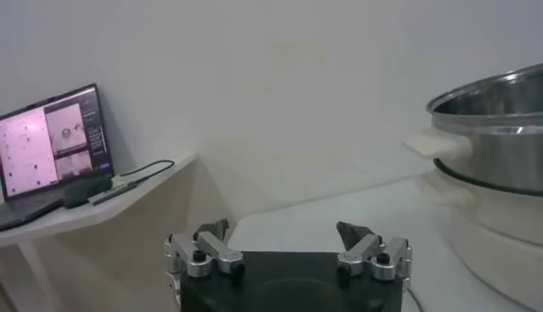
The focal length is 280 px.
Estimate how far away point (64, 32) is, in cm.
75.2
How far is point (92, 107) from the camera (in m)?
0.764
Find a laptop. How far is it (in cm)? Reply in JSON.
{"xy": [53, 139], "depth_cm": 78.8}
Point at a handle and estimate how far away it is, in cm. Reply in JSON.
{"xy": [436, 144], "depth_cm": 30.7}
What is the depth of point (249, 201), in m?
0.768
